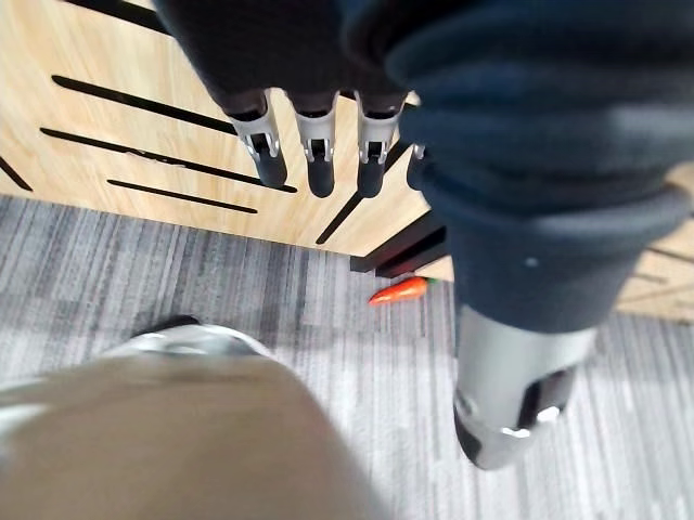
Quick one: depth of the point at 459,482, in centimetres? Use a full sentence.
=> The point at 459,482 has a depth from the camera of 72.8 cm.
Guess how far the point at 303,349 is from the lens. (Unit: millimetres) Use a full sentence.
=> The camera is separated from the point at 303,349 by 693 mm.
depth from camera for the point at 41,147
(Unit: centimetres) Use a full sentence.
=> The range from the camera to the point at 41,147 is 40.4 cm.
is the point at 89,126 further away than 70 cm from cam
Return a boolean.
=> false
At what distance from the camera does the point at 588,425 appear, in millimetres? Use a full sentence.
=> From the lens, the point at 588,425 is about 891 mm away.
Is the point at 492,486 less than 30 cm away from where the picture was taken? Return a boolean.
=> false
